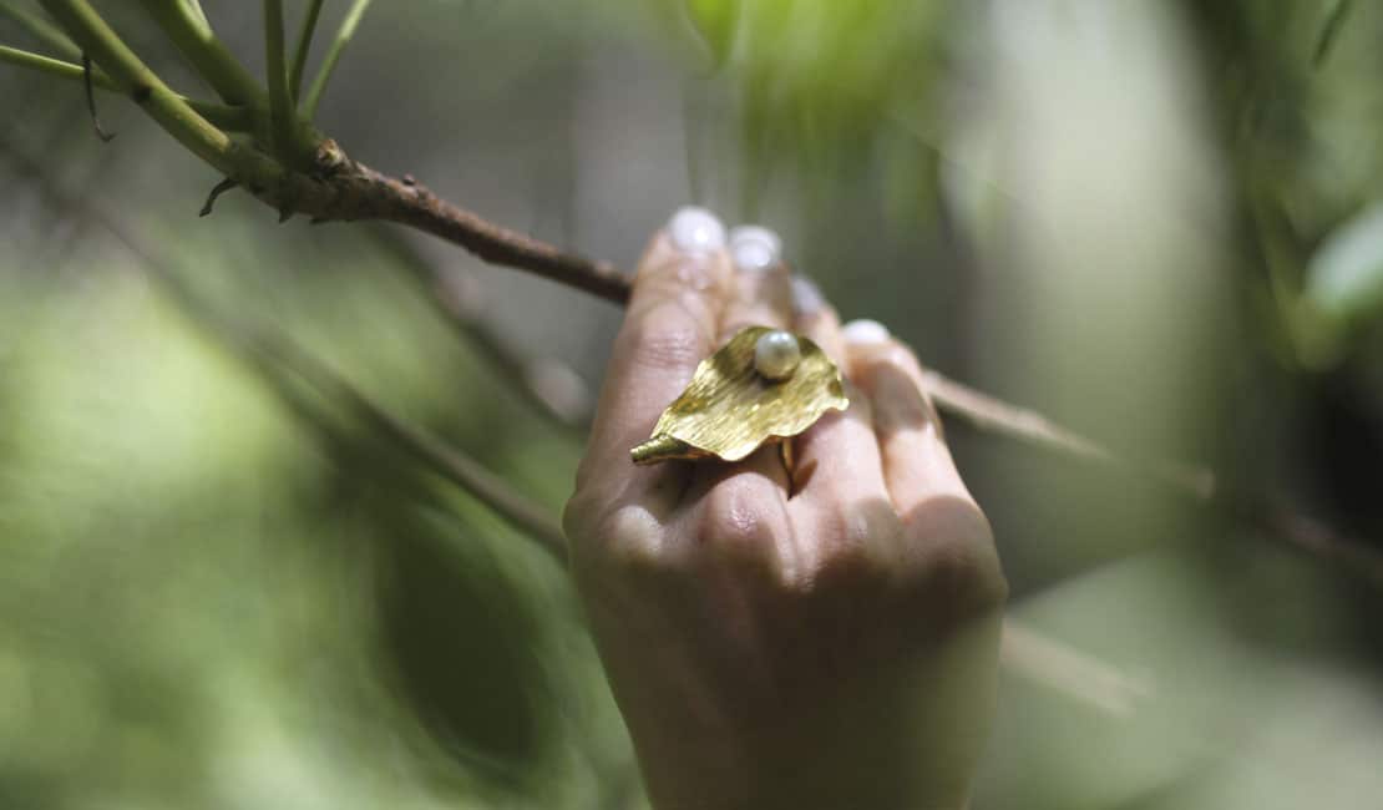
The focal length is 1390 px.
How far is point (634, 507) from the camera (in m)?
0.225
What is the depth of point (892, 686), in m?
0.222
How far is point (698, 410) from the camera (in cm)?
23.4
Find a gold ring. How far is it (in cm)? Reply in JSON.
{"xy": [749, 399], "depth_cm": 24.0}
